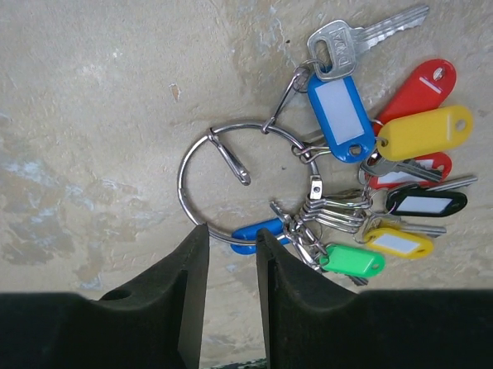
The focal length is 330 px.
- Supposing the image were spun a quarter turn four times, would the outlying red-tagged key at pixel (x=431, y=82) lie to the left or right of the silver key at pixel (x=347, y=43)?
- Right.
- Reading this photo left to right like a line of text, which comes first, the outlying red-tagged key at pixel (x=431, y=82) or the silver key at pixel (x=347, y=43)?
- The silver key.
